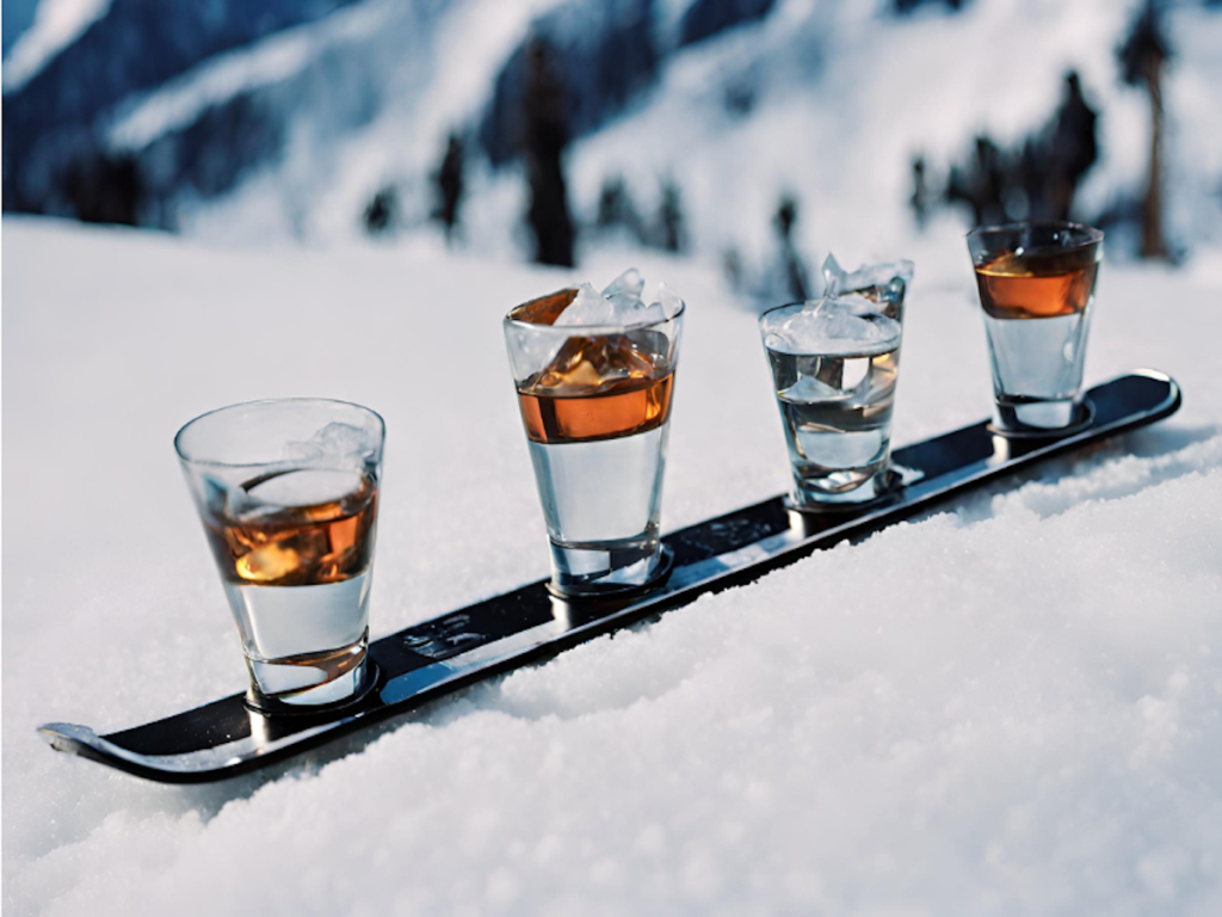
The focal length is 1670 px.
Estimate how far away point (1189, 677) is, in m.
0.428
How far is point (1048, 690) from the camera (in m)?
0.431
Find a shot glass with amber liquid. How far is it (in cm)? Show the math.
Location: (1036, 318)
Opposite edges: (1036, 222), (1036, 430)
Span in pixels = 430 - 222 = 208 px
Real span ≈ 7.2 cm
Depth = focal length · real span / span in pixels = 1670 · 7.2 / 208 = 57.8 cm
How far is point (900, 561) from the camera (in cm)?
49.0
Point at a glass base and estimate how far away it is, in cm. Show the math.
Location: (309, 677)
Opposite edges: (251, 690), (368, 665)
Span in pixels = √((368 - 251)² + (690 - 665)²) = 120 px
Real span ≈ 3.2 cm
Depth = focal length · real span / span in pixels = 1670 · 3.2 / 120 = 44.5 cm
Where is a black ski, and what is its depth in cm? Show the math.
Location: (561, 627)
Opposite edges: (56, 748), (1177, 388)
Span in pixels = √((1177 - 56)² + (748 - 388)²) = 1177 px
Real span ≈ 34.1 cm
Depth = focal length · real span / span in pixels = 1670 · 34.1 / 1177 = 48.4 cm
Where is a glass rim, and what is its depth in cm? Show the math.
Location: (261, 405)
Opposite edges: (173, 444), (376, 412)
Span in pixels = √((376 - 173)² + (444 - 412)²) = 206 px
Real span ≈ 5.6 cm
Depth = focal length · real span / span in pixels = 1670 · 5.6 / 206 = 45.4 cm
